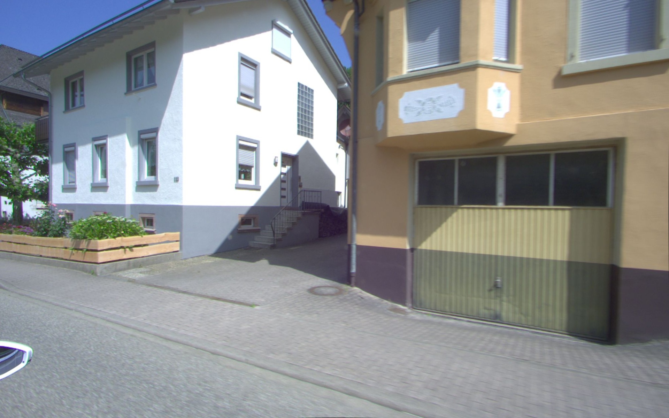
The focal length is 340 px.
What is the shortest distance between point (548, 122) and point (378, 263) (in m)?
3.69

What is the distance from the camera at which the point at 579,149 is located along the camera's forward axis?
5290 millimetres

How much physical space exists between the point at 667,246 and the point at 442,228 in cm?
307

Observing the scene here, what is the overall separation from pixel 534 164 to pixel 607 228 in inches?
54.4

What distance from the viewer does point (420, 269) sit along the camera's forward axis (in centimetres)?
663

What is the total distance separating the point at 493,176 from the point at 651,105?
2.17 meters

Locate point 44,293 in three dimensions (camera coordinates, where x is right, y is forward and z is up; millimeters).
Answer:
(-5713, 6720, -1483)

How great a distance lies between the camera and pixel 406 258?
656cm

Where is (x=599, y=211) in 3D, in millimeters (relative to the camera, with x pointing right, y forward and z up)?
(4044, 5219, 58)

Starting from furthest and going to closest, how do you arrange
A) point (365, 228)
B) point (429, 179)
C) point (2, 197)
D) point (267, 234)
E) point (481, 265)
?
point (2, 197) → point (267, 234) → point (365, 228) → point (429, 179) → point (481, 265)

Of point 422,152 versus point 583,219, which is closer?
point 583,219

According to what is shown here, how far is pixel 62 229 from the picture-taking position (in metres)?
12.2

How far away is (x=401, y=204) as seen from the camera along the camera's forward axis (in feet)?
21.6

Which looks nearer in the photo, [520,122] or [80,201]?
[520,122]

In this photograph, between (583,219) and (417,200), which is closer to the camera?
(583,219)

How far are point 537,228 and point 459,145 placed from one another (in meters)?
1.85

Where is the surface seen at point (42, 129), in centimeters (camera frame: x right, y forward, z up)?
(-1343, 1572, 378)

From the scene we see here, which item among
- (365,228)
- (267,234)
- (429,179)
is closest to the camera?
(429,179)

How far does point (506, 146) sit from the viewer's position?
221 inches

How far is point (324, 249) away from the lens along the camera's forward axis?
39.5 feet

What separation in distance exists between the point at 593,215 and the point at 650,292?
1.22 m

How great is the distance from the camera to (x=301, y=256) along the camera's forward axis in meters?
10.8

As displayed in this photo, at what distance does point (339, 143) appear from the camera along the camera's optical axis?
19030mm
